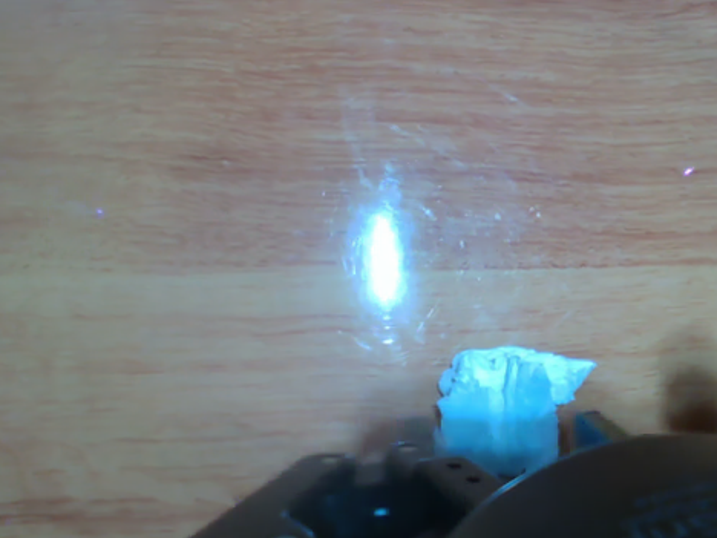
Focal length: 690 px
depth from camera for the spot at 62,419
A) 56.6 cm B) 26.3 cm

B)

Report the depth value at the spot at 500,233.
A) 26.2 cm B) 12.3 cm

A)

Where along the depth axis is the spot at 451,164, counting from the camera?
A) 50.5 cm B) 26.6 cm

B)

